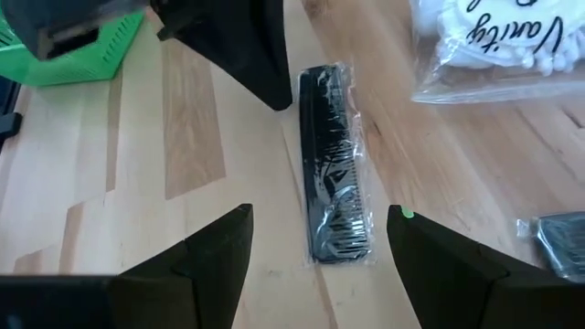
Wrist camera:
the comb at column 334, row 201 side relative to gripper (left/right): right
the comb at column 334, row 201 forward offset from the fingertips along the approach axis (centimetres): 4.7
